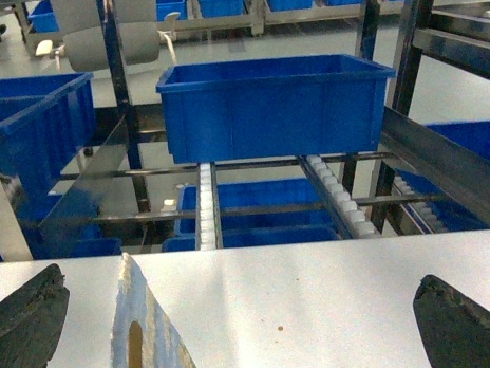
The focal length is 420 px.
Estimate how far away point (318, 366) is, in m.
0.36
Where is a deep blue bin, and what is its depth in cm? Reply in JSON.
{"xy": [230, 114], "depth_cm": 84.8}
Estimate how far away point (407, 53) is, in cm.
101.2
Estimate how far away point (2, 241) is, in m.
0.48
